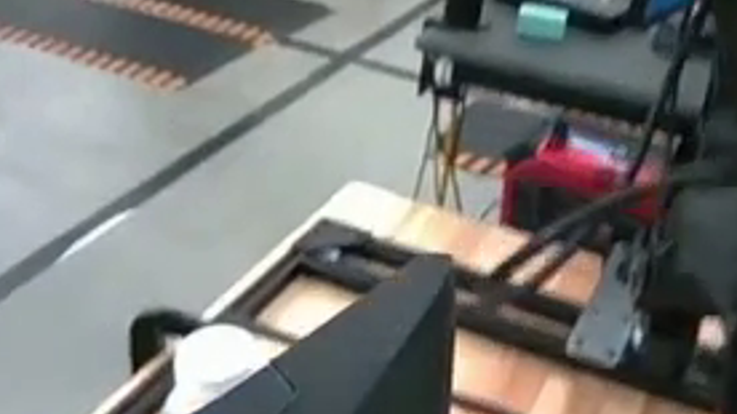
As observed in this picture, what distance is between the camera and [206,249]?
2262 mm

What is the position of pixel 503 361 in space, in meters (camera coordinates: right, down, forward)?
(0.125, 0.141, 0.793)

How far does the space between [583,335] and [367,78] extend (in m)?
2.398

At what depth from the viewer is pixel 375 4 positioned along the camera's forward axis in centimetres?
369.8

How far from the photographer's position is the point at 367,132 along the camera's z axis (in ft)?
9.104

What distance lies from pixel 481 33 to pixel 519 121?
1253 millimetres

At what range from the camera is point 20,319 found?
206.2 cm

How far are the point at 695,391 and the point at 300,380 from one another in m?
0.743

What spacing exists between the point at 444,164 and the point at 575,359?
662 millimetres

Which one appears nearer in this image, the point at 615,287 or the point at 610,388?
the point at 610,388

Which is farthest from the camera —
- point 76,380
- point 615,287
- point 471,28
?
point 76,380

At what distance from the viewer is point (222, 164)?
2.602 m

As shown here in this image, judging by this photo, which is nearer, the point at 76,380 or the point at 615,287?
the point at 615,287

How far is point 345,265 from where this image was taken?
884mm

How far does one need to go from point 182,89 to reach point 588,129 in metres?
1.488

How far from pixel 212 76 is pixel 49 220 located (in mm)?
900

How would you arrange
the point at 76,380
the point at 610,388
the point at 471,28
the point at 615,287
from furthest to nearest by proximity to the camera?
the point at 76,380 → the point at 471,28 → the point at 615,287 → the point at 610,388

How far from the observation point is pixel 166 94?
9.655 feet

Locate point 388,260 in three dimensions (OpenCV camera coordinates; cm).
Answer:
(2.4, 5.4, 90.1)

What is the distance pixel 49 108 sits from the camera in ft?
9.350

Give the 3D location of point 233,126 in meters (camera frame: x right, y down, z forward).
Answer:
(-0.400, -0.252, 2.786)

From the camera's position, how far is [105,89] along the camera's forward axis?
2.963 metres
